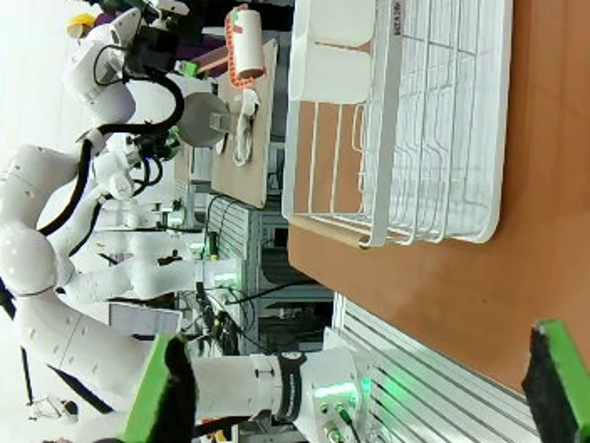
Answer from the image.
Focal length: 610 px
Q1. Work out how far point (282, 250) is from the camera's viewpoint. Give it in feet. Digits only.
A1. 7.1

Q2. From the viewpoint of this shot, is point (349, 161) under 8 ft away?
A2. yes

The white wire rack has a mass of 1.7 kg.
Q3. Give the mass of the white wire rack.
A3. 1.7 kg

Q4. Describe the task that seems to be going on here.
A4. A robot appears to be set up for working with a white dish rack on a table.

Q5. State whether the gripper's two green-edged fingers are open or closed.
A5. The gripper's fingers are open, spread wide apart.

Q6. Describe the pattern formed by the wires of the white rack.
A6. A grid of parallel wires

